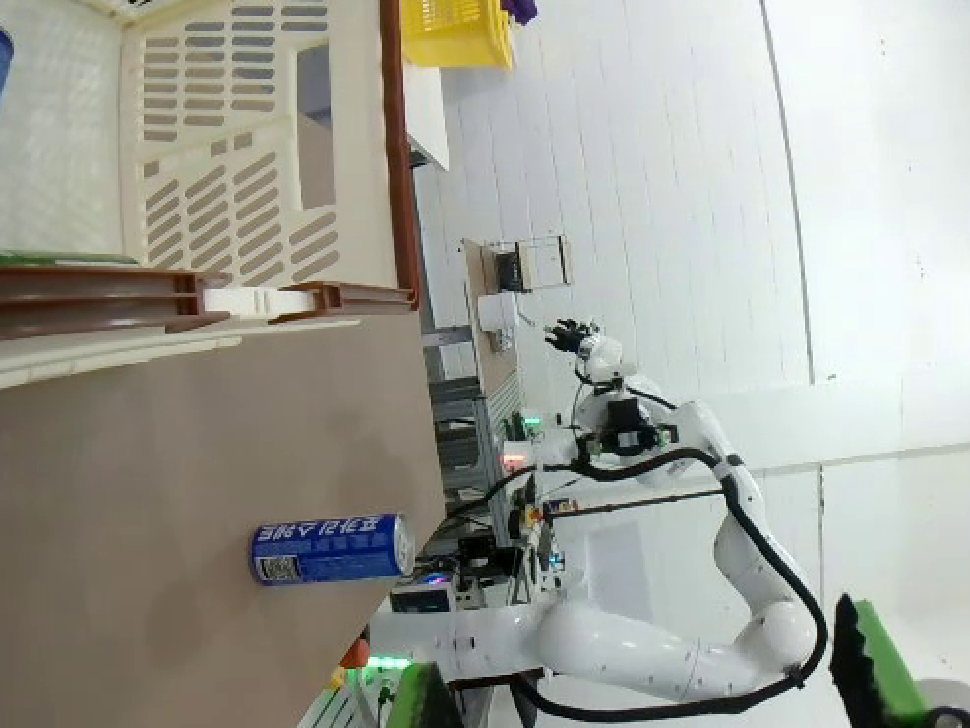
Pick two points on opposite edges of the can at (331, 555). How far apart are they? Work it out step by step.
Physical size ≈ 4.9 cm
Edge pixels: (329, 519), (334, 580)
Size in pixels = √((334 − 329)² + (580 − 519)²) = 61 px
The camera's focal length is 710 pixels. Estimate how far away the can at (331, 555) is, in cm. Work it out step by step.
Depth = focal length × physical size / size in pixels = 710 × 4.9 / 61 = 57.0 cm
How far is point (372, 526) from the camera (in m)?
0.547
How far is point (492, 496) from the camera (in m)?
2.698
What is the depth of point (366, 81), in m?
0.362
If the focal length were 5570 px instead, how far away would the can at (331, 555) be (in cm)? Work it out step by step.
Depth = focal length × physical size / size in pixels = 5570 × 4.9 / 61 = 447.4 cm
